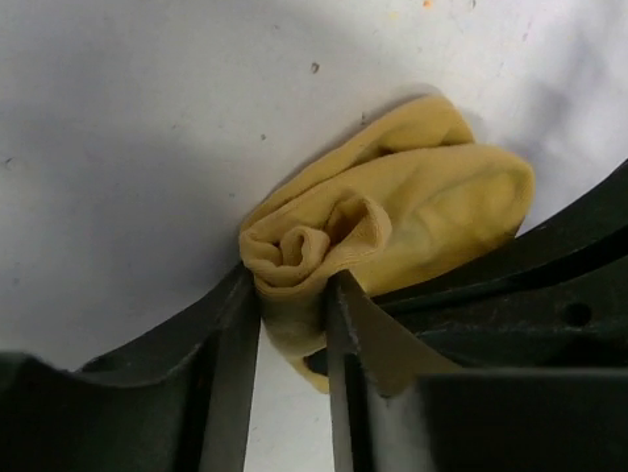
At what distance from the camera does pixel (479, 164) appear? [centimeters]
16.1 centimetres
Which has the larger distance to the camera, pixel (13, 61) or pixel (132, 231)?
Pixel (132, 231)
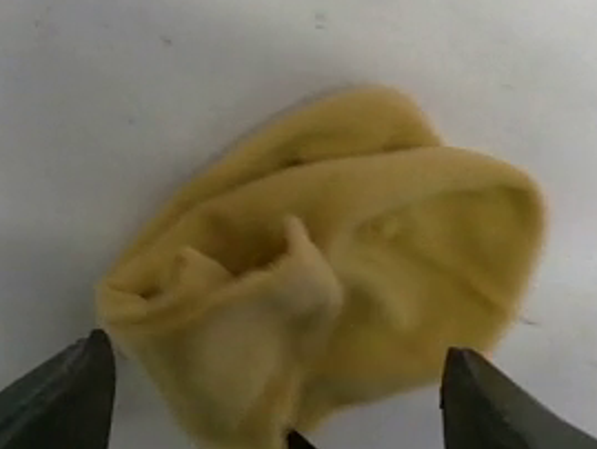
At what distance from the camera does pixel (533, 356) appear? [centimeters]
25.9 centimetres
Which has the larger distance to the camera, pixel (549, 270) or pixel (285, 103)?
Pixel (549, 270)
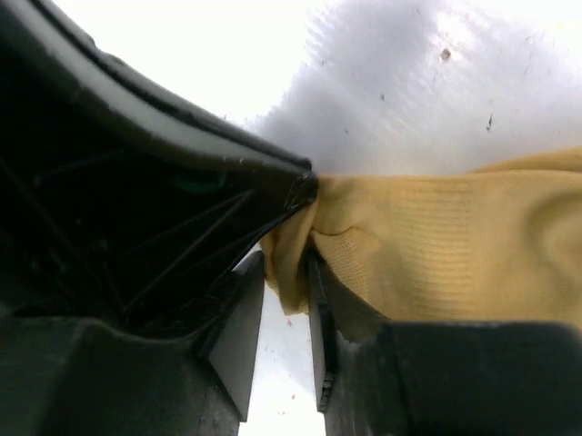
At what distance from the camera does pixel (342, 258) appear? [centimeters]
13.5 centimetres
Which has the larger distance to the camera, pixel (181, 319) or pixel (543, 306)?
Pixel (543, 306)
